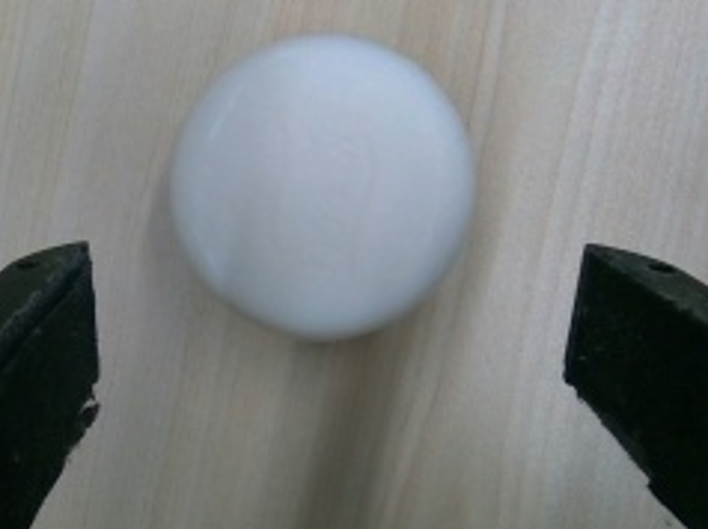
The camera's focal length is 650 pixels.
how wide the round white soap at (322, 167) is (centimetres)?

To fit around the round white soap at (322, 167), the fingers should spread 6.1 centimeters.

